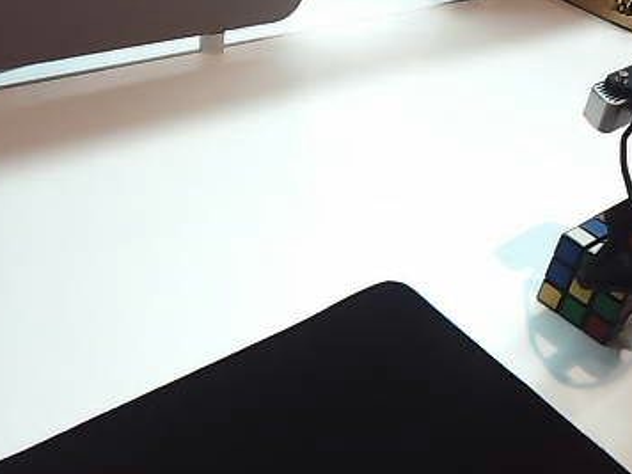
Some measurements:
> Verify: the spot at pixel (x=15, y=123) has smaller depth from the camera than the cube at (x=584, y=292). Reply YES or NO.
NO.
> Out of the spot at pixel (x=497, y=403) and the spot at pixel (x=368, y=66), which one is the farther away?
The spot at pixel (x=368, y=66).
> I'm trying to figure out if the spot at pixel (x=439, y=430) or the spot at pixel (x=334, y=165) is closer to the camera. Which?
The spot at pixel (x=439, y=430).
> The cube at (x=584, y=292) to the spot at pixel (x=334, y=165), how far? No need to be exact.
23 centimetres.
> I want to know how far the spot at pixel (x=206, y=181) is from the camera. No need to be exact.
62 centimetres.
